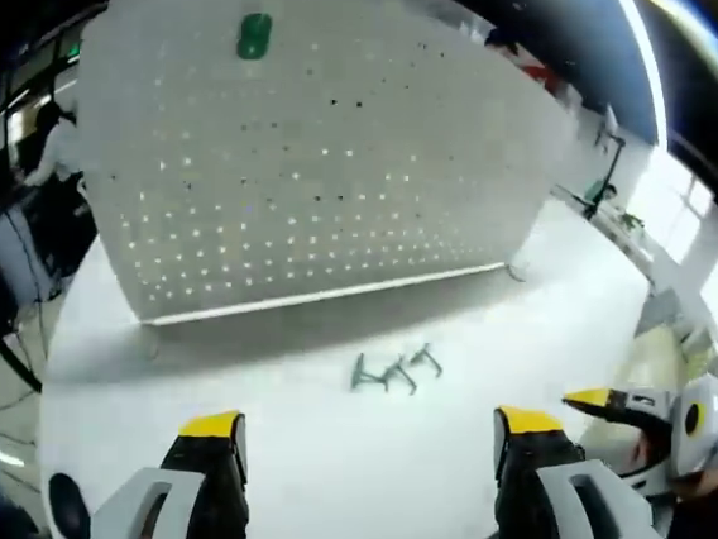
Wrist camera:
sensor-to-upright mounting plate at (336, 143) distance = 0.24 meters
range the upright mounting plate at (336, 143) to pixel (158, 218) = 0.19 meters
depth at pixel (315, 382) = 0.27 meters
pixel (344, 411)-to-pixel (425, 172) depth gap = 0.05 meters
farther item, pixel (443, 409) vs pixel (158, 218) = Pixel (443, 409)
